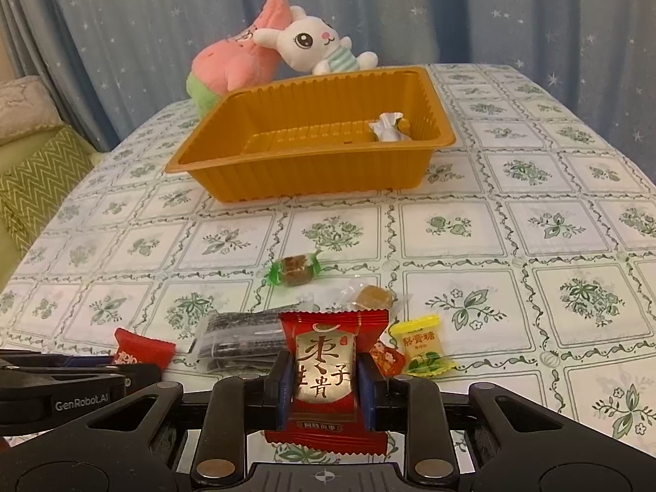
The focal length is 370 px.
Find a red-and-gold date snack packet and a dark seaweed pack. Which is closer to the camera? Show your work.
Red-and-gold date snack packet: pixel (326, 371), depth ≈ 13.0 cm
Dark seaweed pack: pixel (238, 339), depth ≈ 22.7 cm
Compare the depths: 13.0 < 22.7
Closer to the camera: red-and-gold date snack packet
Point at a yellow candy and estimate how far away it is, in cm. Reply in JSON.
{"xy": [420, 346], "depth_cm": 21.4}
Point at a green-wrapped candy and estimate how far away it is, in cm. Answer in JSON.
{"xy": [294, 269], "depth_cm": 27.7}
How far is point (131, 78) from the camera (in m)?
1.029
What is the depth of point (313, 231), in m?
0.326
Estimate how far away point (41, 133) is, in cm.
101.6
